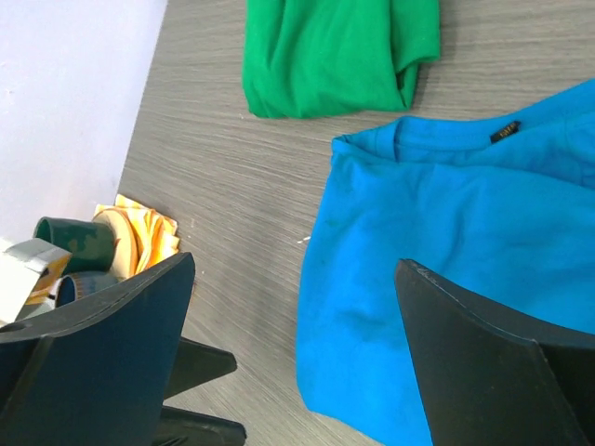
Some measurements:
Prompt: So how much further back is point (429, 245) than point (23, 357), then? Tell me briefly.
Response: 7.0 in, approximately.

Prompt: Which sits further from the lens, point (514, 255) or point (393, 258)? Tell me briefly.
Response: Point (393, 258), I'd say.

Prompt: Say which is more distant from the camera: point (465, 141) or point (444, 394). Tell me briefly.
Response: Point (465, 141) lies farther out.

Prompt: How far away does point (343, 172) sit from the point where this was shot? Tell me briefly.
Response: About 10.9 in from the camera.

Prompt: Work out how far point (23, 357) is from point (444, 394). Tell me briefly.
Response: About 3.9 in.

